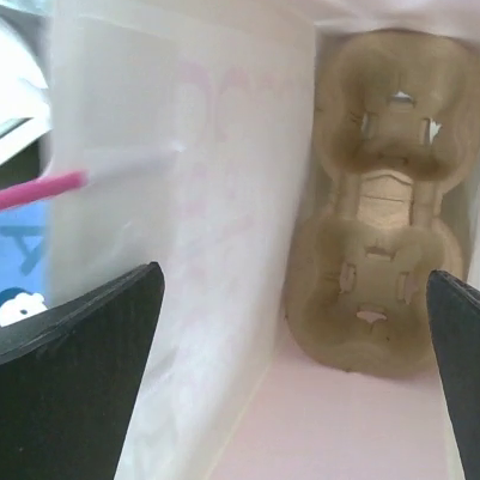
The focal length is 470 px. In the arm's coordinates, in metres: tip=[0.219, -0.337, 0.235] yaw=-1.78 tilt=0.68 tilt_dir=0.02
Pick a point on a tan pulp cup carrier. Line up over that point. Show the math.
Tan pulp cup carrier: pixel (400, 117)
Where the gripper would land: (350, 197)
Gap right in the image ≈ 0.028 m
Gap up in the image ≈ 0.050 m
Image right, in the arm's axes = (cos(yaw), sin(yaw)) = (cos(-1.78), sin(-1.78)) = (-0.208, -0.978)
Image up, in the arm's axes = (-sin(yaw), cos(yaw)) = (0.978, -0.208)
Move = gap right · image right + gap up · image up = 0.028 · (-0.208, -0.978) + 0.050 · (0.978, -0.208) = (0.043, -0.038) m
New position = tip + move = (0.219, -0.337) + (0.043, -0.038) = (0.262, -0.375) m
Length of the move = √(0.043² + (-0.038)²) = 0.057 m
Lined up to begin with (within 0.02 m)? 0.057 ≥ 0.02, so no
